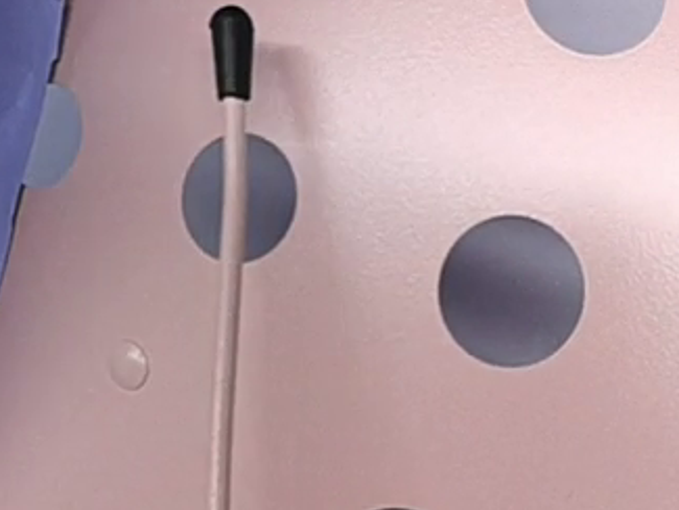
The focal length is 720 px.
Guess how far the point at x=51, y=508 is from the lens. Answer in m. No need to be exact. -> 0.12 metres.
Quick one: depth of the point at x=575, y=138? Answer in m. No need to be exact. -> 0.09 metres.
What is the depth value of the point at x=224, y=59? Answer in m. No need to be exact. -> 0.09 metres.
